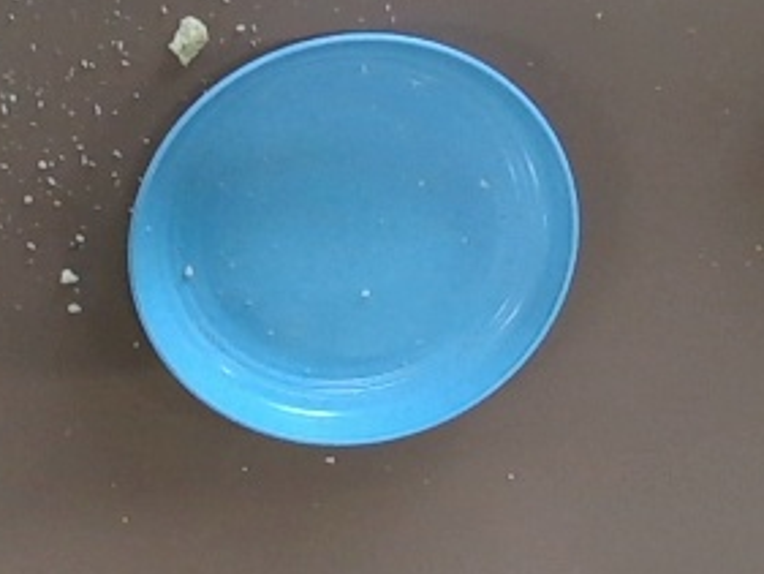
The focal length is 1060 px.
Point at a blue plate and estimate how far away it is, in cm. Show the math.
Pixel: (357, 213)
Endpoints: (131, 239), (577, 239)
Apparent size = 577 - 131 = 446 px
Physical size: about 19.5 cm
Depth = focal length * physical size / apparent size = 1060 * 19.5 / 446 = 46.3 cm
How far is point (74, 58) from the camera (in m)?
0.437
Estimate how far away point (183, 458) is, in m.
0.528
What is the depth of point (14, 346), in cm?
49.2
